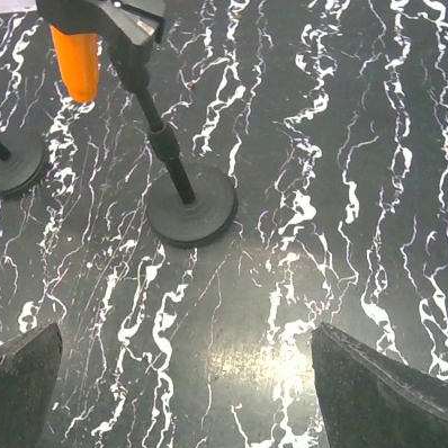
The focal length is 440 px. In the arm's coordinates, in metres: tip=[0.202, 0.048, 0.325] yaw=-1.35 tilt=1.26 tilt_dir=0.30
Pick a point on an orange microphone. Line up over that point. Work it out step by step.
Orange microphone: pixel (77, 51)
Going straight down, the gripper lands at: (258, 414)
Error right in the image ~ -0.105 m
Error up in the image ~ 0.248 m
Image right, in the arm's axes = (cos(yaw), sin(yaw)) = (cos(-1.35), sin(-1.35)) = (0.219, -0.976)
Image up, in the arm's axes = (-sin(yaw), cos(yaw)) = (0.976, 0.219)
Move = error right * image right + error up * image up = -0.105 * (0.219, -0.976) + 0.248 * (0.976, 0.219) = (0.219, 0.157) m
New position = tip + move = (0.202, 0.048) + (0.219, 0.157) = (0.421, 0.205) m
Length of the move = sqrt(0.219**2 + 0.157**2) = 0.269 m
Lined up to begin with (within 0.02 m)? 0.269 >= 0.02, so no
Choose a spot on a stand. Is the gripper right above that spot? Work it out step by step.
Stand: pixel (189, 220)
Going straight down, the gripper lands at: (258, 414)
Error right in the image ~ -0.066 m
Error up in the image ~ 0.215 m
Image right, in the arm's axes = (cos(yaw), sin(yaw)) = (cos(-1.35), sin(-1.35)) = (0.219, -0.976)
Image up, in the arm's axes = (-sin(yaw), cos(yaw)) = (0.976, 0.219)
Move = error right * image right + error up * image up = -0.066 * (0.219, -0.976) + 0.215 * (0.976, 0.219) = (0.195, 0.112) m
New position = tip + move = (0.202, 0.048) + (0.195, 0.112) = (0.397, 0.160) m
Length of the move = sqrt(0.195**2 + 0.112**2) = 0.225 m
Lined up (within 0.02 m)? 0.225 >= 0.02, so no
